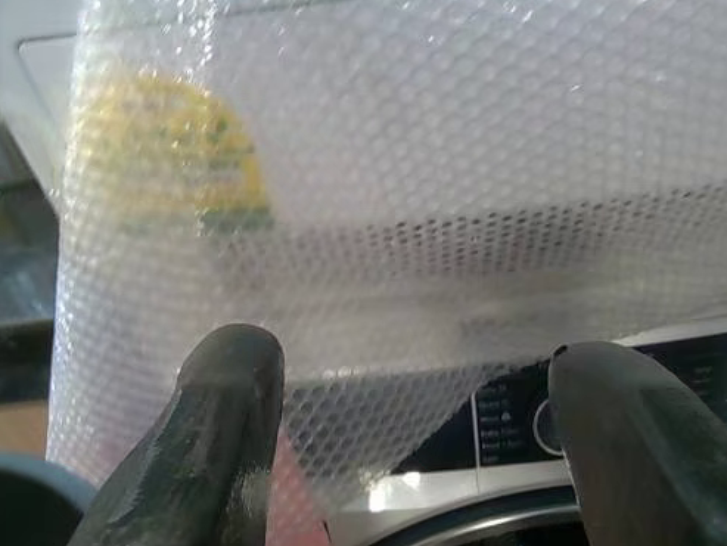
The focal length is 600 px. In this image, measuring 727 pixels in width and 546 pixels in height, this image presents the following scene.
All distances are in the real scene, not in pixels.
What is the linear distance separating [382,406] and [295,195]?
0.492ft

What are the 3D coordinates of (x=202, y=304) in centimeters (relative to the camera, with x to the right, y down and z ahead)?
(-7.9, 1.6, 28.8)

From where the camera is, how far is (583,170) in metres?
0.27

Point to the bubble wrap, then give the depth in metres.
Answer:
[478,163], 0.264 metres

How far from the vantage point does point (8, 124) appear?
10.26 inches

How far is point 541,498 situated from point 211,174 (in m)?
0.34

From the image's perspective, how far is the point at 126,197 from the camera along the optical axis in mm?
258

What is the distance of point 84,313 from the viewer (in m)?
0.28

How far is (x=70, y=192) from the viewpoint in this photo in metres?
0.26

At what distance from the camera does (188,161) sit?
0.838 feet

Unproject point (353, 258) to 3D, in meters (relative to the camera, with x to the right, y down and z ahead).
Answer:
(-0.006, -0.006, 0.299)

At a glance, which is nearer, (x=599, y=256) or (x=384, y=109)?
(x=384, y=109)

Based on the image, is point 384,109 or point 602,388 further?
point 384,109

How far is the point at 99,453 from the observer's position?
1.015 feet

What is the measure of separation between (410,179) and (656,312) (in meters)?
0.18

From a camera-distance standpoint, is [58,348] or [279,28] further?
[58,348]

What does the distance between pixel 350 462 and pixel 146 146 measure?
0.22m

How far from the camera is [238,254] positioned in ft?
0.93
